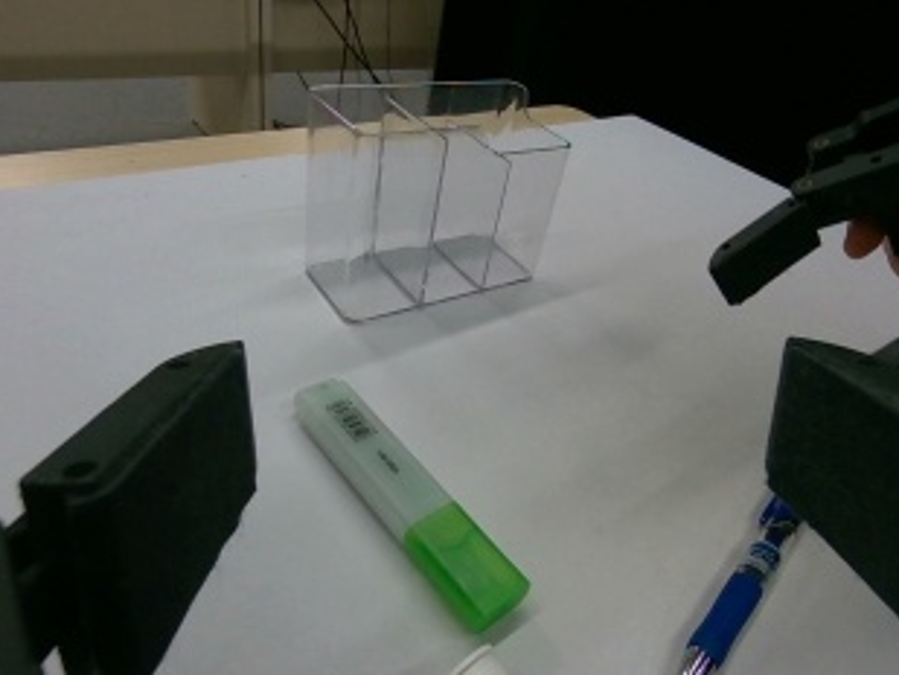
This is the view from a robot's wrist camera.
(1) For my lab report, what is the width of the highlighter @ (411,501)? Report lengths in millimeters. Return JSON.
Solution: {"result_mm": 25}
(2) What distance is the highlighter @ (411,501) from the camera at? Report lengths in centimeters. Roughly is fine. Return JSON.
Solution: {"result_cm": 22}
